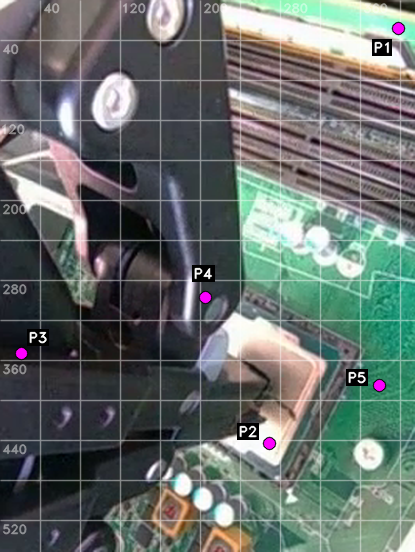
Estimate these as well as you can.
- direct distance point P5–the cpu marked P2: 3.1 centimeters.
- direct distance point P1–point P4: 6.5 centimeters.
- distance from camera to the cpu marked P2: 15.6 centimeters.
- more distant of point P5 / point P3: Point P5.
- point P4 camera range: 10.7 centimeters.
